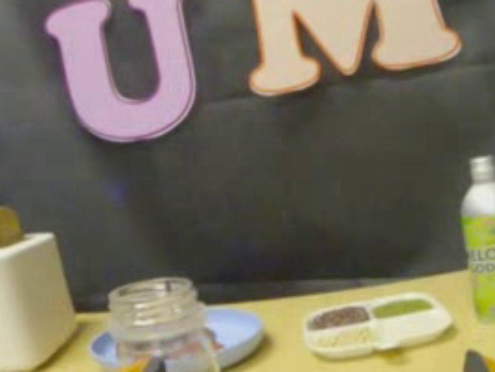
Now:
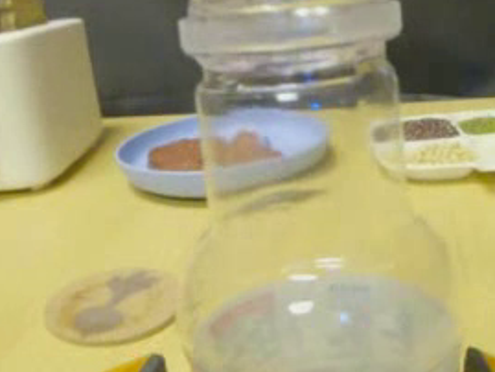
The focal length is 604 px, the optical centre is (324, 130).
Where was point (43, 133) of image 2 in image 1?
[28, 330]
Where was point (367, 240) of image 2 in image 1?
out of view
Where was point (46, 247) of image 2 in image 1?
out of view
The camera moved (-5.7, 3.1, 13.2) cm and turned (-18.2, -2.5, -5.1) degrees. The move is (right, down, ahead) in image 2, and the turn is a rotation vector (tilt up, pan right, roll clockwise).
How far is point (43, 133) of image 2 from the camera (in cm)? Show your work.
In image 1: (28, 330)
Lens distortion: too large to triangulate
Depth ~ 57.6 cm
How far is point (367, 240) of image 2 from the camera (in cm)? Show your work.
In image 1: out of view, so can't triangulate
Depth ~ 11.2 cm
